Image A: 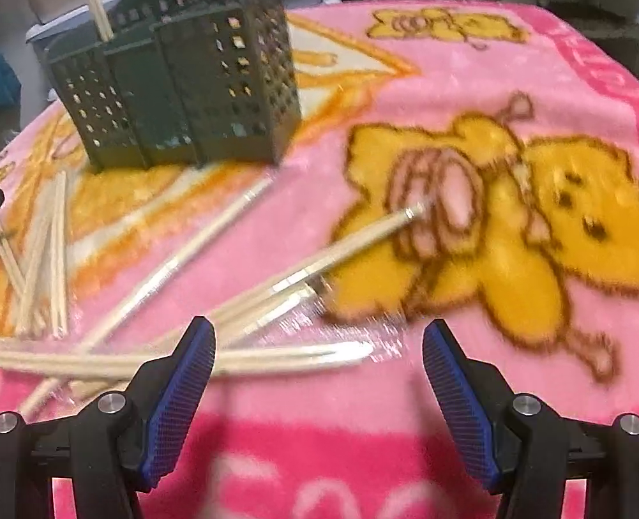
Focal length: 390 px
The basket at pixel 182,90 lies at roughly 220 millimetres from the camera.
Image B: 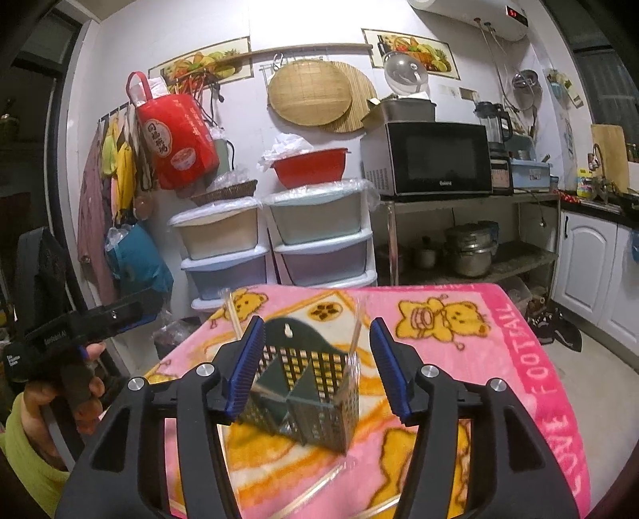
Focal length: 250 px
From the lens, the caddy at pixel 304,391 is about 265 millimetres away.
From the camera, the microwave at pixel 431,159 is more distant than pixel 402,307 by 154 millimetres.
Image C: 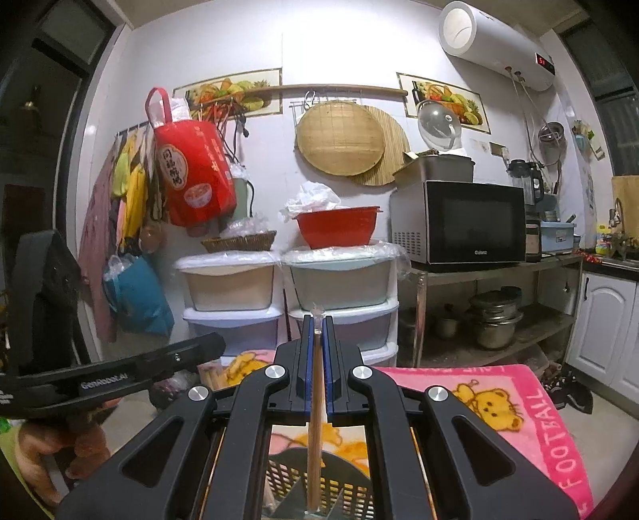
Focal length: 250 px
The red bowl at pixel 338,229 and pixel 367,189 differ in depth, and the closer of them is the red bowl at pixel 338,229.
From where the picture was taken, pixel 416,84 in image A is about 279 millimetres away.
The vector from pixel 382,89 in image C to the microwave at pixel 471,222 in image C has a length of 787 millimetres.
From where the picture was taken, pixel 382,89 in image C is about 942 millimetres away.
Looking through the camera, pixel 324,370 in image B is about 290 millimetres away.
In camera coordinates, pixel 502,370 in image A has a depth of 135 millimetres.
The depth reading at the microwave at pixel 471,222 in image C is 654 millimetres.
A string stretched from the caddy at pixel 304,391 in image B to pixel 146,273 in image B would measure 1020 millimetres.
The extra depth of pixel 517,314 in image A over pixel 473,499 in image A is 45 millimetres.
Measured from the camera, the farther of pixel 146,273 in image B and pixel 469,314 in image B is pixel 146,273 in image B.
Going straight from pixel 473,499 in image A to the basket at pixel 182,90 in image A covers 258 millimetres.
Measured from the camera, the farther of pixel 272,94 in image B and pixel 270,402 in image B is pixel 272,94 in image B.
